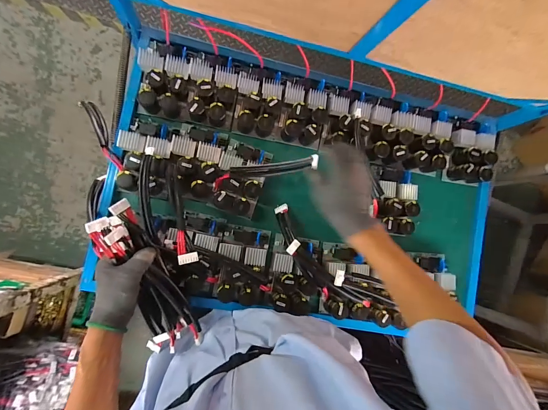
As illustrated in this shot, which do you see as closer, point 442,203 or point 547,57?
point 547,57

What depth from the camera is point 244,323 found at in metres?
0.515

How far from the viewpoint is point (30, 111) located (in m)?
1.308

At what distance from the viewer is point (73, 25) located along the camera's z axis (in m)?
1.368

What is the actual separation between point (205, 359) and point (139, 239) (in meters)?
0.219

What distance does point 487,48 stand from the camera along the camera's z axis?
43.0 cm

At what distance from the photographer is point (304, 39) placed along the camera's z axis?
0.525 meters

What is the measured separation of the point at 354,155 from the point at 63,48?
1534 millimetres

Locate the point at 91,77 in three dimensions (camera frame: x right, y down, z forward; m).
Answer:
(-0.864, -0.605, 1.375)

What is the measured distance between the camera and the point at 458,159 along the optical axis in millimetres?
675

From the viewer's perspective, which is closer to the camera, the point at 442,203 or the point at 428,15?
the point at 428,15

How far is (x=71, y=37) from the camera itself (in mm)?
1343

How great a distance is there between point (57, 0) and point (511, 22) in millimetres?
1778

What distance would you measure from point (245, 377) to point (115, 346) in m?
0.203

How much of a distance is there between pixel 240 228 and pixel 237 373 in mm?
289

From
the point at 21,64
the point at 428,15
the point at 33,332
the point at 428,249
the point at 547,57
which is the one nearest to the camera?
the point at 428,15

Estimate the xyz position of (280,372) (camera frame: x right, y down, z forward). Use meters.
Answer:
(0.008, 0.204, 0.354)

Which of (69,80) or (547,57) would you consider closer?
(547,57)

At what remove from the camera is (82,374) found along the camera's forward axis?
389mm

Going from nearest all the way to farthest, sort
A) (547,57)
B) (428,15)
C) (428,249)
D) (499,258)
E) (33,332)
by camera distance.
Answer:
(428,15) → (547,57) → (428,249) → (33,332) → (499,258)

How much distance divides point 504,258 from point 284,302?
5.201 ft

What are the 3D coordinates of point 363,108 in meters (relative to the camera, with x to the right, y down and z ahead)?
(0.192, -0.208, 0.628)

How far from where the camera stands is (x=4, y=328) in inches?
32.19
